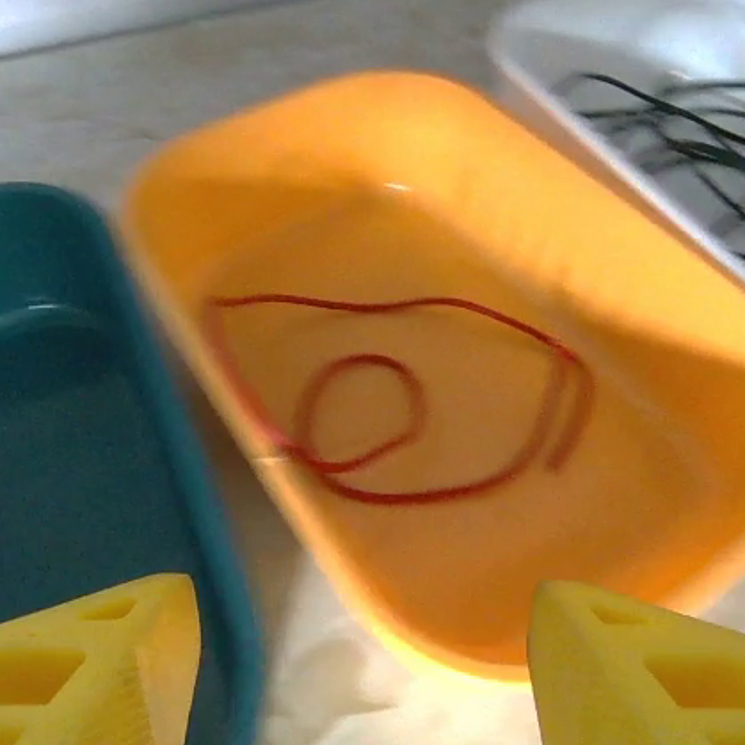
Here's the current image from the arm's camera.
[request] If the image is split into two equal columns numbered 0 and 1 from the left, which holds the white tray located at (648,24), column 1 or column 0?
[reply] column 1
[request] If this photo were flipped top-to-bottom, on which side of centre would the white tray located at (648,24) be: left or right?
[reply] right
